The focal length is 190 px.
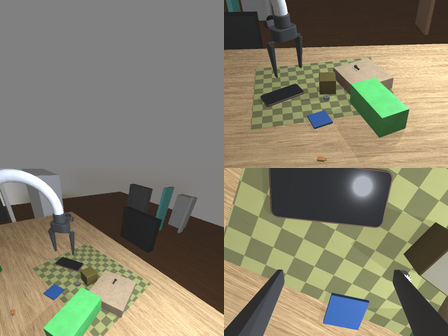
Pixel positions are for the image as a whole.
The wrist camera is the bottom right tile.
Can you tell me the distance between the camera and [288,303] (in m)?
0.334

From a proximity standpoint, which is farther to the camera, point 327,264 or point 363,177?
point 327,264

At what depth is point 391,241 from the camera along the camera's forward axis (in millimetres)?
282

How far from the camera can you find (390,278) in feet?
1.017

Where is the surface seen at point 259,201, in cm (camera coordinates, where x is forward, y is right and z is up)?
(25.8, -10.5, 6.8)

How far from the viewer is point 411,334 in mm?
361

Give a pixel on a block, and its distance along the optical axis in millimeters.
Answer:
[441, 260], 223 millimeters

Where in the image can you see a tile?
[345,311]

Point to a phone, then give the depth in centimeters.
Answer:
[328,192], 24.4 centimeters

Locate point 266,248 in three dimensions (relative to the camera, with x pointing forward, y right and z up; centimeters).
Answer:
(28.8, -10.7, 0.6)

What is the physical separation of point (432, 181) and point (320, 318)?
286 millimetres

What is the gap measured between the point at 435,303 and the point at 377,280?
0.388ft

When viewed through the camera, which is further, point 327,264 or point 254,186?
point 327,264

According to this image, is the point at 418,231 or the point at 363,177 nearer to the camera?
the point at 363,177

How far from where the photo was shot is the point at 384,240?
281 millimetres

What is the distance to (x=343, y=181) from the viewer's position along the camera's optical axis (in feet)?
0.782

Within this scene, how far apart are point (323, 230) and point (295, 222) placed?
4.2 centimetres

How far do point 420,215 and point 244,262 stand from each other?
0.907ft

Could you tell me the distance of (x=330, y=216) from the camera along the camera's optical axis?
0.257m

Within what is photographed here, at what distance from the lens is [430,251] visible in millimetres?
241
